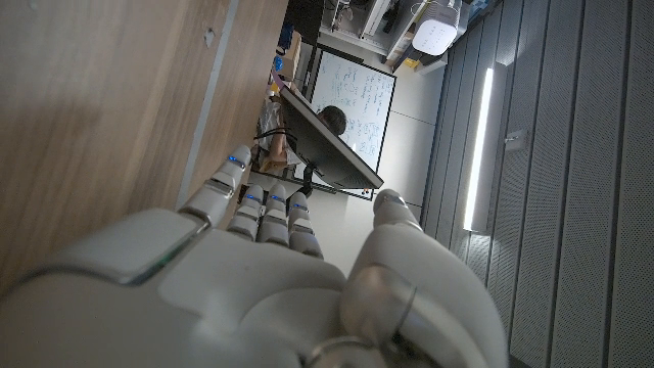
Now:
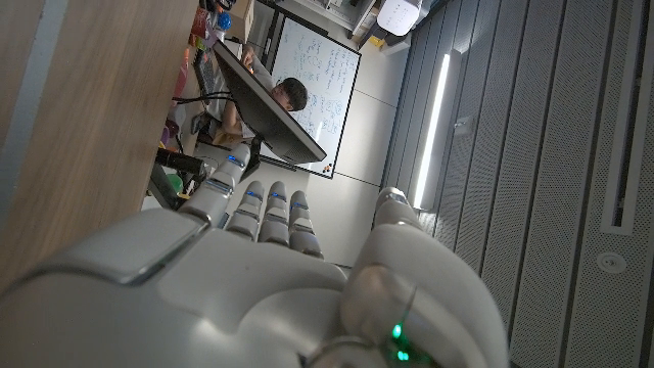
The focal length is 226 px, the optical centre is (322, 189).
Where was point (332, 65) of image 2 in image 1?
[368, 90]
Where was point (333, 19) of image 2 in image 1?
[367, 48]
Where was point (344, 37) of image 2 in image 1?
[378, 62]
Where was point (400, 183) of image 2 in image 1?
[444, 204]
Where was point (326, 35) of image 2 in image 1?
[361, 62]
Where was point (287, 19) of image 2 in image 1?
[324, 53]
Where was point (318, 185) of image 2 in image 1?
[357, 207]
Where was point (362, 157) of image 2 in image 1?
[401, 177]
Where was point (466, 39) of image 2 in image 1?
[510, 50]
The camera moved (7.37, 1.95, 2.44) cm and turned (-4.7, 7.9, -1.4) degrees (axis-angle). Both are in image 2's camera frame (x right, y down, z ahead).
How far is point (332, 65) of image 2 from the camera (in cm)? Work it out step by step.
Match in image 1: (368, 90)
Lens distortion: small, but non-square pixels can throw off triangulation
Depth ≈ 215.8 cm
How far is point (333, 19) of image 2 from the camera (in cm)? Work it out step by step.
Match in image 1: (367, 48)
Lens distortion: small, but non-square pixels can throw off triangulation
Depth ≈ 225.0 cm
